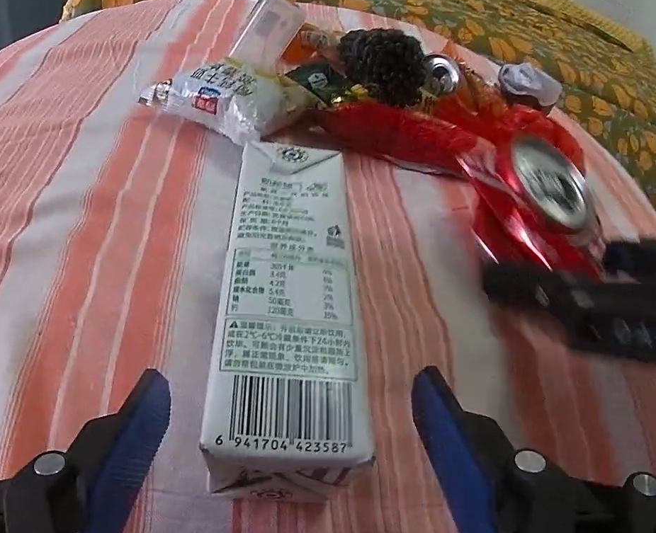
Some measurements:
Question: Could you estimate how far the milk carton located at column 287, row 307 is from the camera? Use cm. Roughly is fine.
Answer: The milk carton located at column 287, row 307 sits about 11 centimeters away.

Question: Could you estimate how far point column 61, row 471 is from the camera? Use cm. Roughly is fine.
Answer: Point column 61, row 471 sits about 6 centimeters away.

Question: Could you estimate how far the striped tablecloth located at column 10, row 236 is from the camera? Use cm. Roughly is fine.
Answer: The striped tablecloth located at column 10, row 236 sits about 16 centimeters away.

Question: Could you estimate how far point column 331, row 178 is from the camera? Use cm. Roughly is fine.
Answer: Point column 331, row 178 sits about 15 centimeters away.

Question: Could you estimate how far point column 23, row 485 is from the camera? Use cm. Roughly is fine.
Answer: Point column 23, row 485 sits about 6 centimeters away.

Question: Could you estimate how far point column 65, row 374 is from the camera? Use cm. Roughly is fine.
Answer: Point column 65, row 374 sits about 13 centimeters away.

